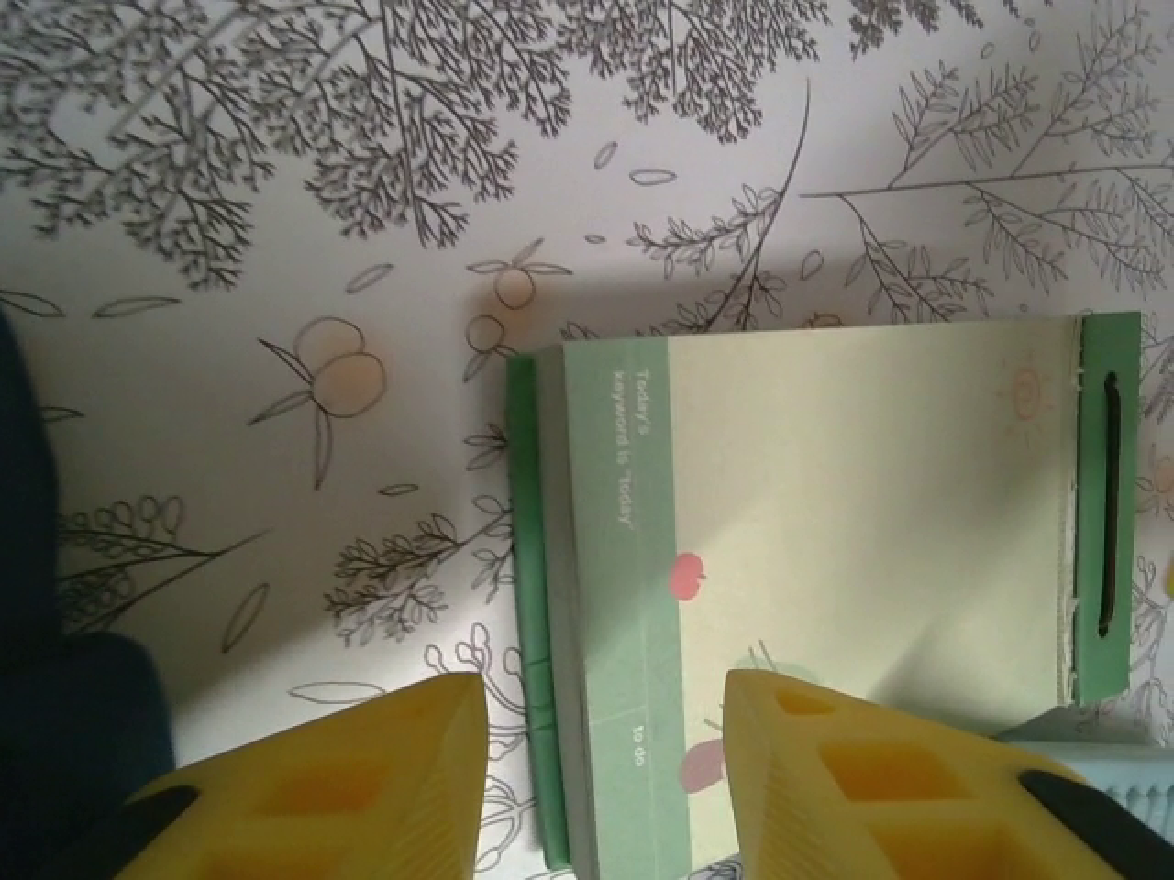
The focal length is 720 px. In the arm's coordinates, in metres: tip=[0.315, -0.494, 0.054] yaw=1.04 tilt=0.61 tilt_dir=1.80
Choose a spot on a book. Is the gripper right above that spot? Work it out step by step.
Book: at (877, 514)
Going straight down, the gripper lands at: (541, 650)
Offset right in the image ≈ 0.064 m
Offset up in the image ≈ 0.018 m
Image right, in the arm's axes = (cos(yaw), sin(yaw)) = (cos(1.04), sin(1.04)) = (0.506, 0.862)
Image up, in the arm's axes = (-sin(yaw), cos(yaw)) = (-0.862, 0.506)
Move = offset right × image right + offset up × image up = 0.064 × (0.506, 0.862) + 0.018 × (-0.862, 0.506) = (0.017, 0.064) m
Goal = tip + move = (0.315, -0.494) + (0.017, 0.064) = (0.332, -0.430) m
Length of the move = √(0.017² + 0.064²) = 0.066 m
Lined up (within 0.02 m)? 0.066 ≥ 0.02, so no
